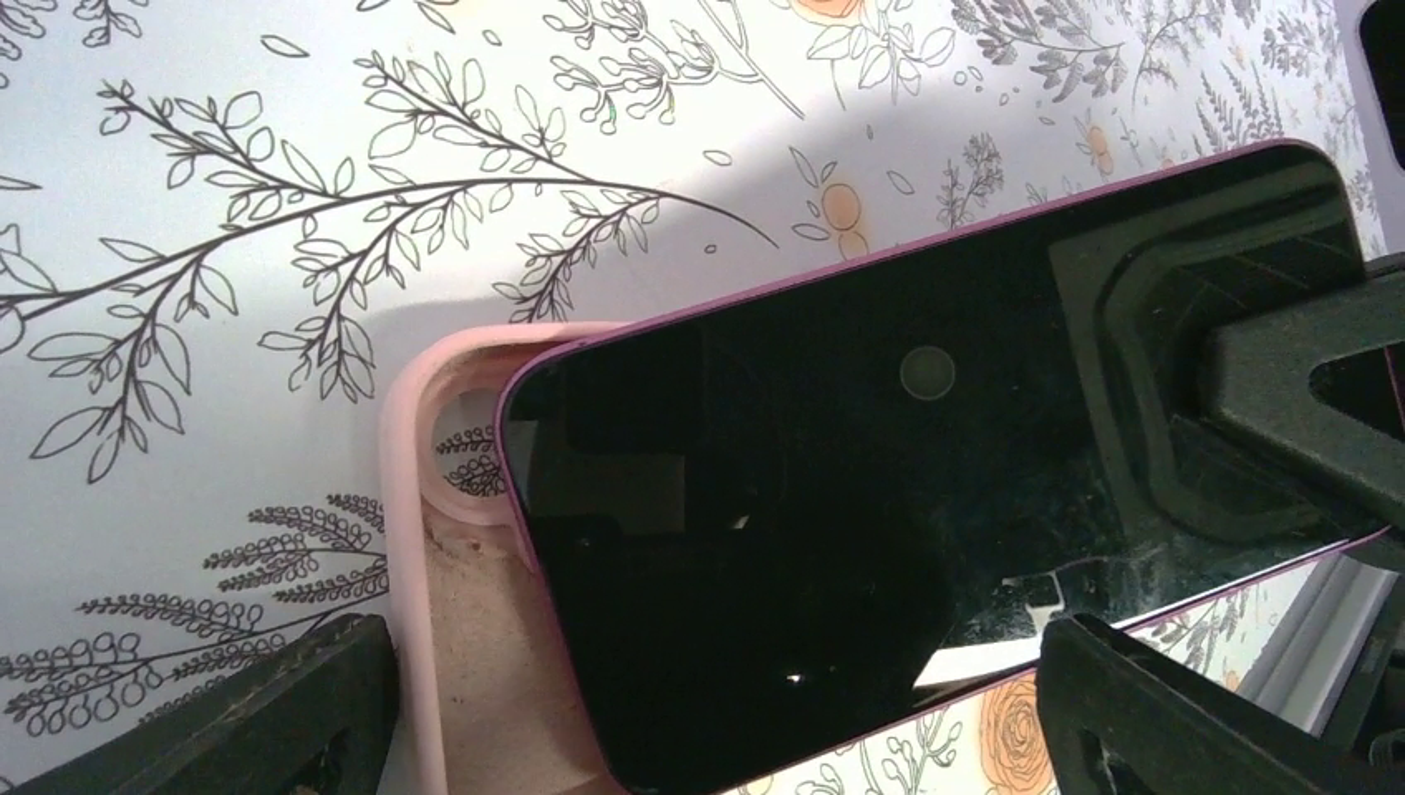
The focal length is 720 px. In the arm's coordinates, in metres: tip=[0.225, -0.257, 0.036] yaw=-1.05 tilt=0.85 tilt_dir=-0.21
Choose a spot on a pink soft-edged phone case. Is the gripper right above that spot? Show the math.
Pink soft-edged phone case: at (489, 704)
Spot straight below the gripper: (670, 642)
Error right in the image ≈ -0.020 m
Error up in the image ≈ -0.009 m
Image right, in the arm's axes = (cos(yaw), sin(yaw)) = (cos(-1.05), sin(-1.05)) = (0.498, -0.867)
Image up, in the arm's axes = (-sin(yaw), cos(yaw)) = (0.867, 0.498)
Move = error right * image right + error up * image up = -0.020 * (0.498, -0.867) + (-0.009) * (0.867, 0.498) = (-0.018, 0.013) m
Goal = tip + move = (0.225, -0.257) + (-0.018, 0.013) = (0.207, -0.244) m
Length of the move = sqrt((-0.018)^2 + 0.013^2) = 0.022 m
Lined up (within 0.02 m)? 0.022 >= 0.02, so no
